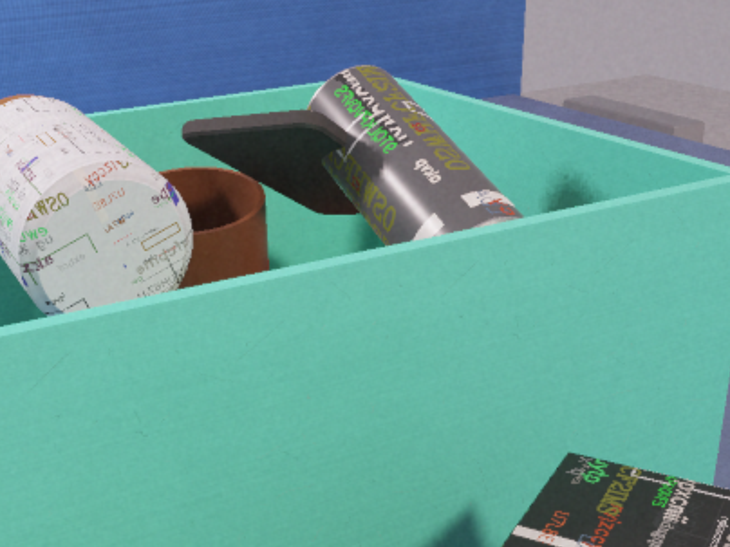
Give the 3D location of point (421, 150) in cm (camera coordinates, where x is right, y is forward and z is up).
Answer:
(2.4, 47.4, 5.3)

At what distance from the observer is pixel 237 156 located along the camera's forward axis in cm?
52.3

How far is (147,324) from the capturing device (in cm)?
33.4

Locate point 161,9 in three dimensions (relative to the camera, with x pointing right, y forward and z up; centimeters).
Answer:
(-23.1, 121.7, 29.7)

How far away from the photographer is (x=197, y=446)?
0.36 meters

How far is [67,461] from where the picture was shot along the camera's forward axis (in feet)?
1.09

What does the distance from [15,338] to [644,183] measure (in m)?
0.31

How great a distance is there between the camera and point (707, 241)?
0.46 m

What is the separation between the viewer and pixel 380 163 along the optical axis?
47.8 centimetres

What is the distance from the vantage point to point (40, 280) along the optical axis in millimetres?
419

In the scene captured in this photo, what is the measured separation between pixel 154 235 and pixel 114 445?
0.12 metres

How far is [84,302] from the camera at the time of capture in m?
0.43
